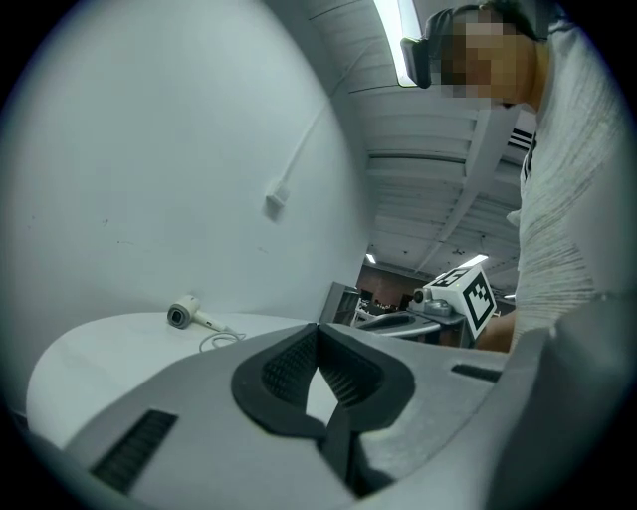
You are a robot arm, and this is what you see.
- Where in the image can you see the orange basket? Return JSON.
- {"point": null}
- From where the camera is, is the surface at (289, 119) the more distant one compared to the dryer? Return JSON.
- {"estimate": true}
